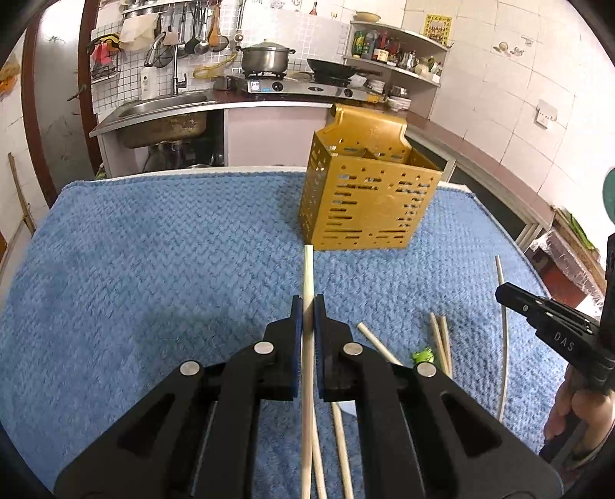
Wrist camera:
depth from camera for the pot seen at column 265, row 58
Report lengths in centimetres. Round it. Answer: around 89 cm
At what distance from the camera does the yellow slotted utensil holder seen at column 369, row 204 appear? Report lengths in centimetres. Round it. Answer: around 26 cm
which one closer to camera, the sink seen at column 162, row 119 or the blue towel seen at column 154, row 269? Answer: the blue towel
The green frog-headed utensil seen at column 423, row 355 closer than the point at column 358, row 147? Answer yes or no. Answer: yes
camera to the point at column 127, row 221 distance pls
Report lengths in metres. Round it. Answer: around 0.28 m
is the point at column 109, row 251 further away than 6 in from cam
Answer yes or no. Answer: yes
